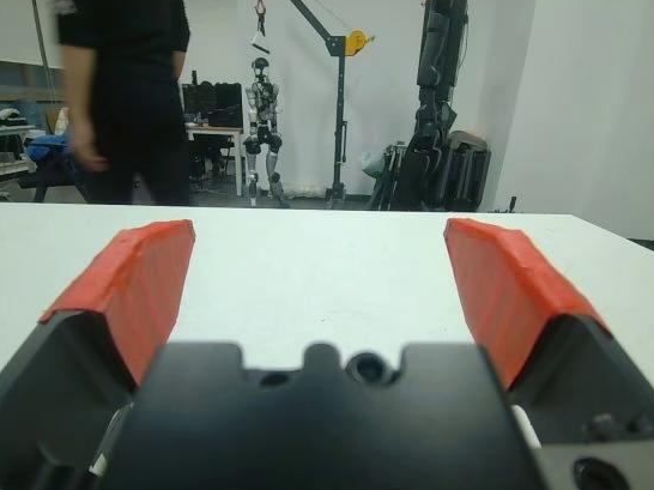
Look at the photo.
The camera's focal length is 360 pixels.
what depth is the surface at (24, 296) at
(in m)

0.35 meters

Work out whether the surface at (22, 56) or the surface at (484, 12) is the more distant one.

the surface at (22, 56)

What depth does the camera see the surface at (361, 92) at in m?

3.24 meters

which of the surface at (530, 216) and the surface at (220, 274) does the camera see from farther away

the surface at (530, 216)

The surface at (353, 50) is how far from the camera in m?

3.09 meters

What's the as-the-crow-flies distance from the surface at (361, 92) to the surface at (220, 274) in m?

3.17 meters

